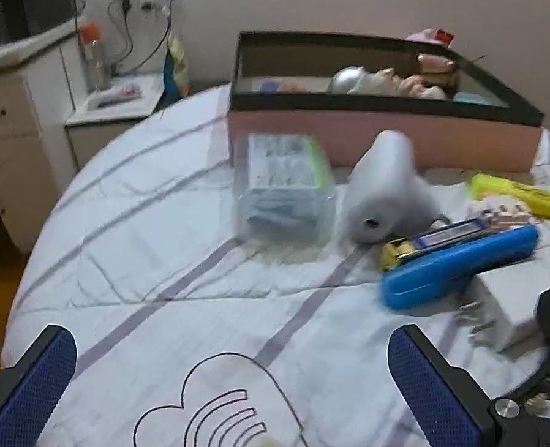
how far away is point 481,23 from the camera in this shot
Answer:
Roughly 125.0 centimetres
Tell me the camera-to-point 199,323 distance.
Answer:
Roughly 16.8 centimetres
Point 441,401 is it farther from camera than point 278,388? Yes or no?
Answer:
No
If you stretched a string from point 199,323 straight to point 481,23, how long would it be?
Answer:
Roughly 166.7 centimetres
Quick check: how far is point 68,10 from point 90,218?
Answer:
Roughly 124.9 centimetres
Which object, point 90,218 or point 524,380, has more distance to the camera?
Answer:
Point 90,218
